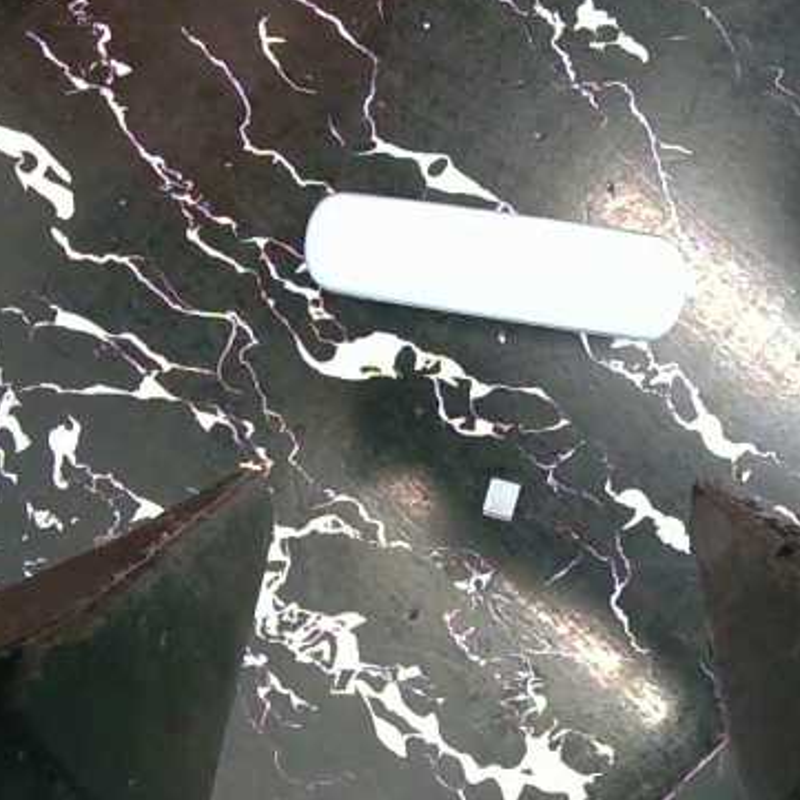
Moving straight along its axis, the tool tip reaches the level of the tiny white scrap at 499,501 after 7 cm.
